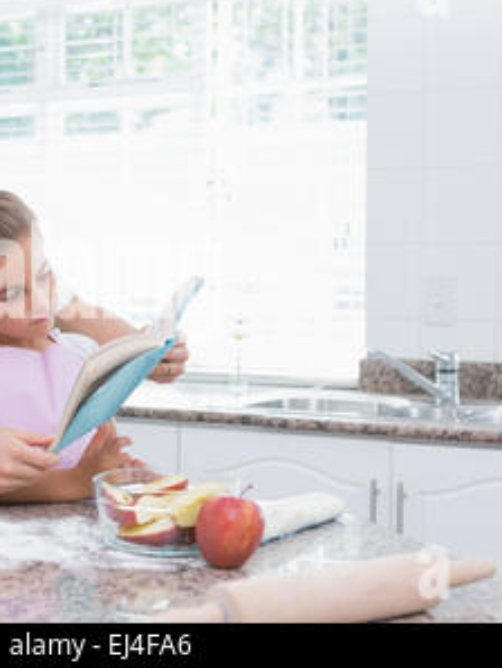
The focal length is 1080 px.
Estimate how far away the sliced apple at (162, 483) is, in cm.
116.6
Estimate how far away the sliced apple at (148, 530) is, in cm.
110.5
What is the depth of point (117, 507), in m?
1.14
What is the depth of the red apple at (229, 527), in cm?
105.3
